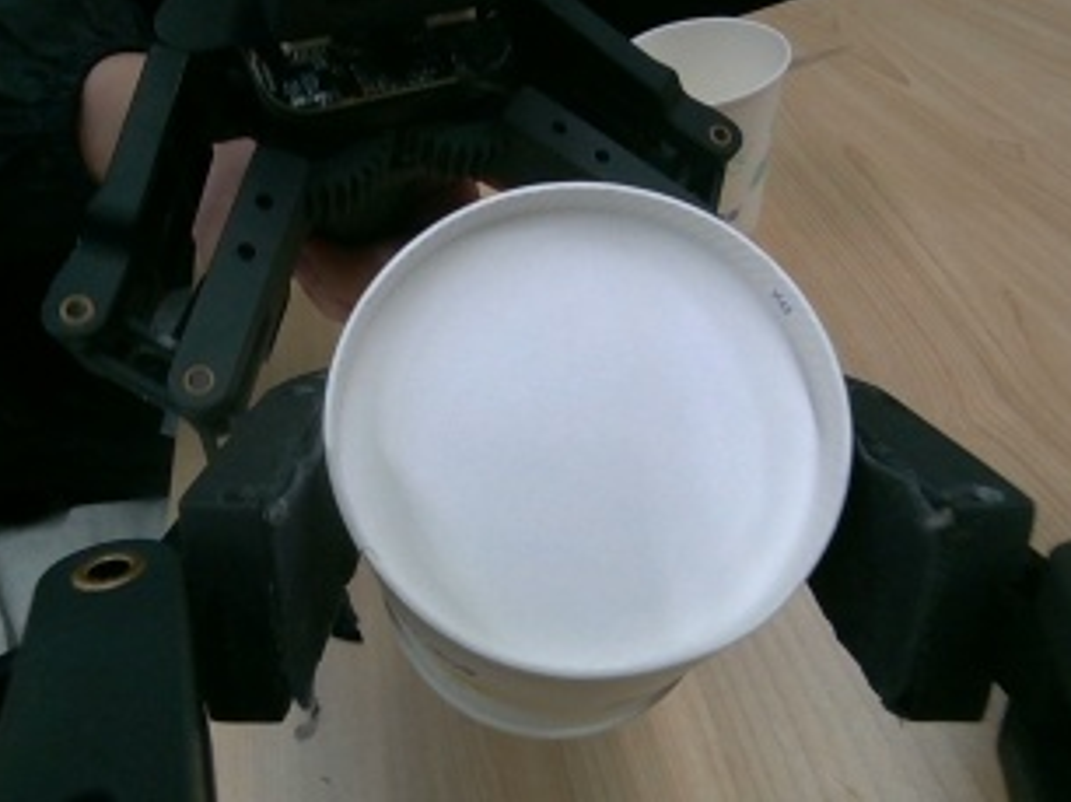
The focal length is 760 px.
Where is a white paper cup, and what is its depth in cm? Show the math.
Pixel: (586, 422)
Edge pixels: (364, 554), (821, 326)
Apparent size = sqrt((821 - 364)^2 + (554 - 326)^2) = 511 px
Actual size ≈ 5.4 cm
Distance from the camera = focal length * actual size / apparent size = 760 * 5.4 / 511 = 8.0 cm
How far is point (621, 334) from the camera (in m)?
0.084
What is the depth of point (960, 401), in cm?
27.0
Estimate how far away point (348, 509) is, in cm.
7.5
